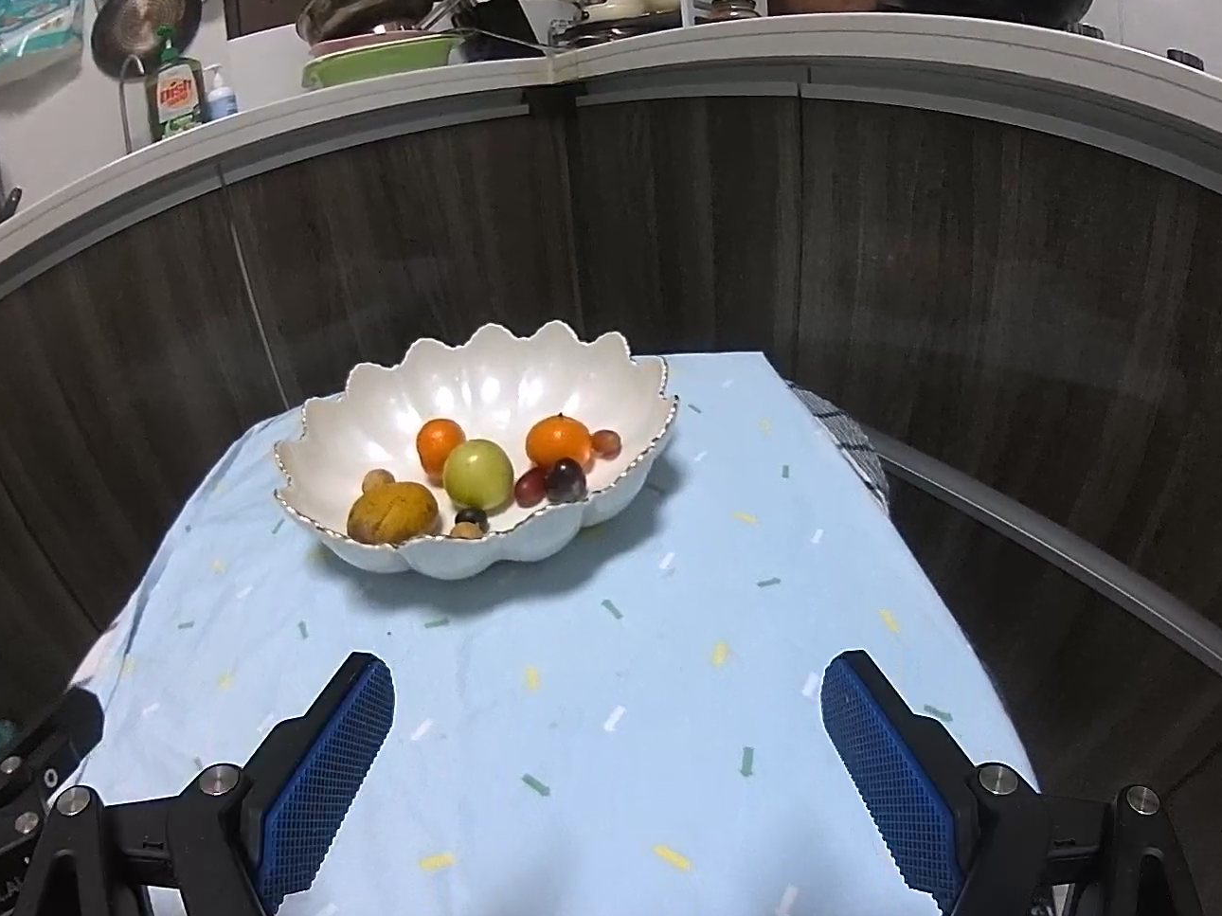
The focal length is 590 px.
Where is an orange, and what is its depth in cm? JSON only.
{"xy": [558, 437], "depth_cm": 39.6}
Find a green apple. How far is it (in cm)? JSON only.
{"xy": [479, 471], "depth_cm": 37.0}
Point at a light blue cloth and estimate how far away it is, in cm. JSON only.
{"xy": [621, 672], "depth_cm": 28.4}
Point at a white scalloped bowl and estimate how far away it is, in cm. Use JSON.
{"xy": [500, 382], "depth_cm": 49.1}
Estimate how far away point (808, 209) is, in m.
0.46
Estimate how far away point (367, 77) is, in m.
0.70
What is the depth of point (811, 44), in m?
0.35
